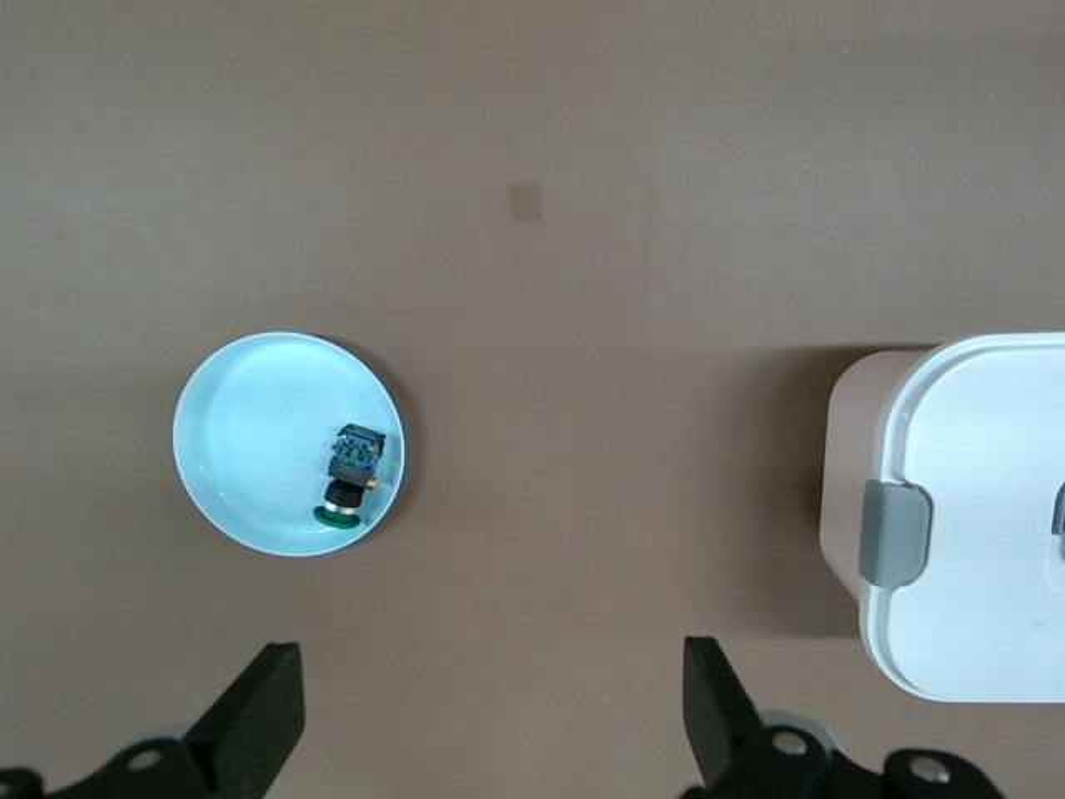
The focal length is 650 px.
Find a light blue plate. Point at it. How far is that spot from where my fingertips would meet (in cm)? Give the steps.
Where the fingertips would meet: pixel (497, 650), depth ≈ 16.4 cm
Light blue plate: pixel (263, 406), depth ≈ 52.4 cm
Forward = object depth - fingertip depth = 52.4 - 16.4 = 36.0 cm
Right of the fingertips ≈ -21.3 cm
Down from the fingertips ≈ -6.2 cm
Total distance = sqrt(forward^2 + right^2 + down^2) = sqrt(36.0^2 + (-21.3)^2 + (-6.2)^2) = 42.3 cm
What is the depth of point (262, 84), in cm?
48.0
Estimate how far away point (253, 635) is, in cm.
56.5
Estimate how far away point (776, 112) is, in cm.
48.3
